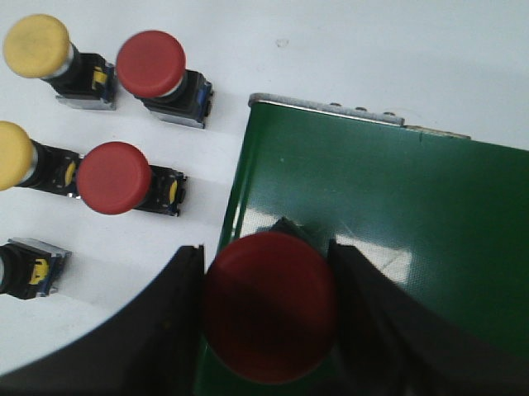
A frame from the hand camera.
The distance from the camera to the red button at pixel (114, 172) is 8 inches.
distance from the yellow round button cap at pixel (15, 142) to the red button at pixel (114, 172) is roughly 2 inches
